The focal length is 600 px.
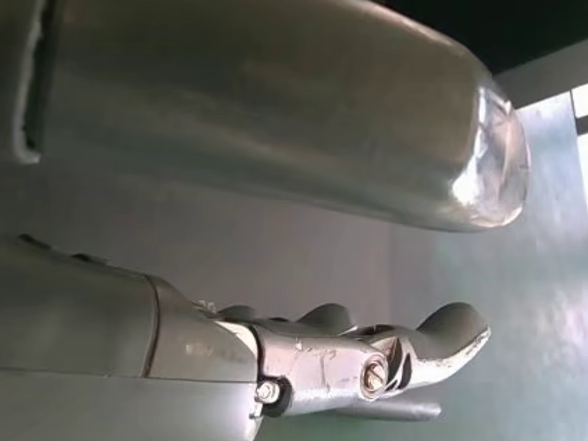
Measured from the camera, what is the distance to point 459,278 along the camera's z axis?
0.336m

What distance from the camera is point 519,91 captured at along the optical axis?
244 millimetres

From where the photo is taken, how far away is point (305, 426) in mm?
227

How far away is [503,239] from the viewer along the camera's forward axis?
39.3 centimetres
